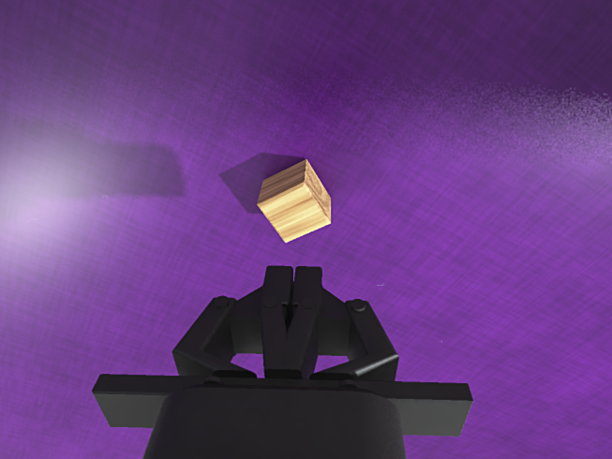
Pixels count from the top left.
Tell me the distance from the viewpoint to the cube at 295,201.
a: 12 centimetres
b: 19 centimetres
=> b
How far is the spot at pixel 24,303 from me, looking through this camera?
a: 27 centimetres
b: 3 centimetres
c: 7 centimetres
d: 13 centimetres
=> a
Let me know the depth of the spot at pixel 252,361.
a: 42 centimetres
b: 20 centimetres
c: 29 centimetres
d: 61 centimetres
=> c
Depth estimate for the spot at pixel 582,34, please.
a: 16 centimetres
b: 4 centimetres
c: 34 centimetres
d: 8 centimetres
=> a
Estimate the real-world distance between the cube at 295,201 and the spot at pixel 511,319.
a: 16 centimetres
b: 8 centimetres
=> a
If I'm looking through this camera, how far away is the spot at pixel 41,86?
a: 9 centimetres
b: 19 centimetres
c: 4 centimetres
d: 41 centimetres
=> b
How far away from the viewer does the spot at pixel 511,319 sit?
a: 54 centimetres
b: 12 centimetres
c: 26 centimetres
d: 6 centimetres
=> c
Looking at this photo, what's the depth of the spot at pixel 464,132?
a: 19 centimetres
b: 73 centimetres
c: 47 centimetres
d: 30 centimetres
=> a
